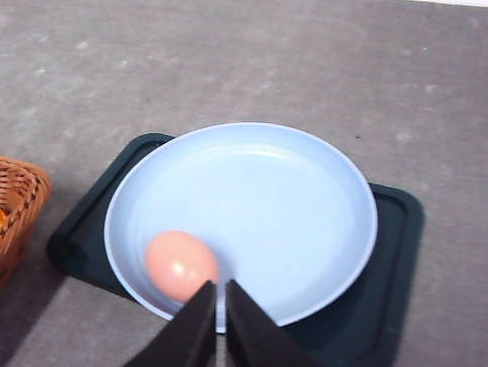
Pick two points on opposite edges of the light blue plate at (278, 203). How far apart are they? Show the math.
Actual size: about 19.5 cm
Opposite edges: (104, 242), (375, 210)
Size in pixels = sqrt((375 - 104)^2 + (242 - 210)^2) = 273 px
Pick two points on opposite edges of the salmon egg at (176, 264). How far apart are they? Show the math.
Actual size: about 4.3 cm
Opposite edges: (151, 280), (206, 246)
Size in pixels = sqrt((206 - 151)^2 + (280 - 246)^2) = 65 px
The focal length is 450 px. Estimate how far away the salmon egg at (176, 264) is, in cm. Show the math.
Depth = focal length * actual size / size in pixels = 450 * 4.3 / 65 = 29.8 cm
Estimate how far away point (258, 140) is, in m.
0.401
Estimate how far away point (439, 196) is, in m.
0.373
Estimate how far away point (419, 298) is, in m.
0.312
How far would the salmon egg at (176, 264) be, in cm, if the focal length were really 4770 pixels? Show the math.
Depth = focal length * actual size / size in pixels = 4770 * 4.3 / 65 = 315.6 cm
